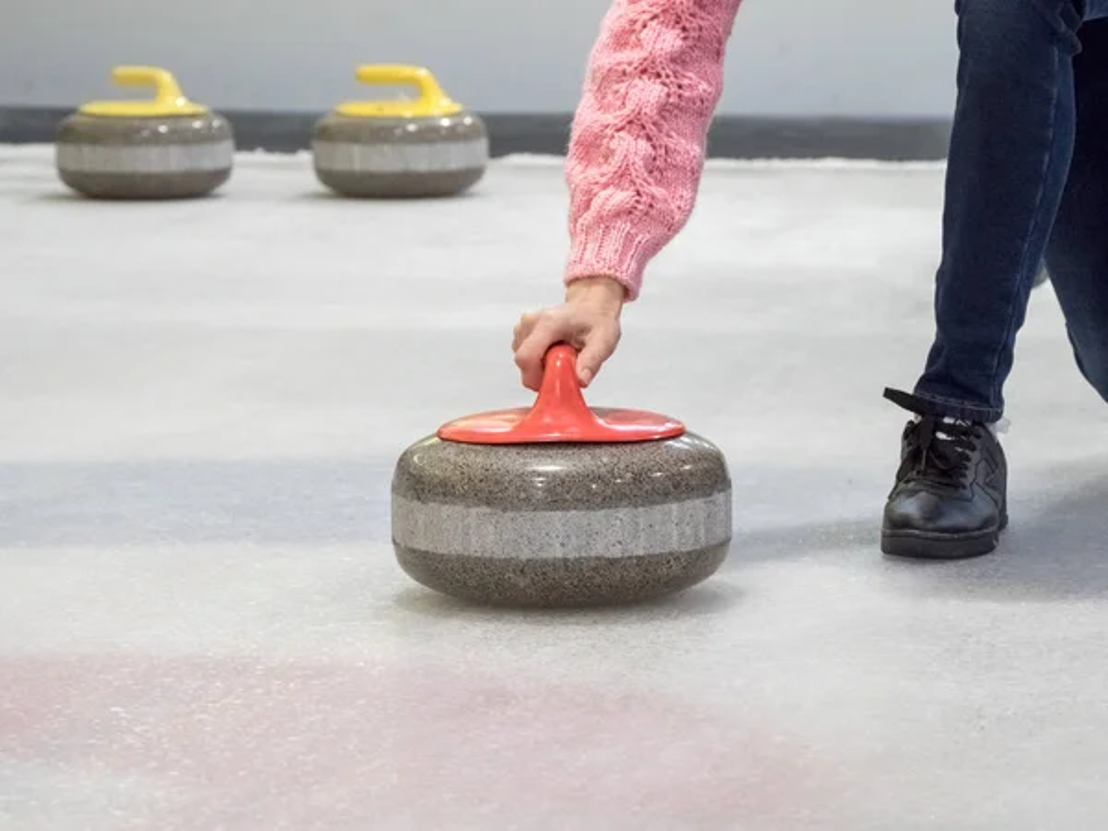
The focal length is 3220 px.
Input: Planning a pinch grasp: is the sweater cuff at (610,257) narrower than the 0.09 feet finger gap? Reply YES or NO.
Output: NO
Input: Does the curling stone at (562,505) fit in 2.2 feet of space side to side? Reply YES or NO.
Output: YES
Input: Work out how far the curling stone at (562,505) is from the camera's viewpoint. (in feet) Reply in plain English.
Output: 8.4 feet or so.
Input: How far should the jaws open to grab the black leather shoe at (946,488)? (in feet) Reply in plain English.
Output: Looks like 0.3 feet.
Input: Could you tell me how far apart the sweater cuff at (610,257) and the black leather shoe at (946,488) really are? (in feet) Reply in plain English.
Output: It's about 1.4 feet.
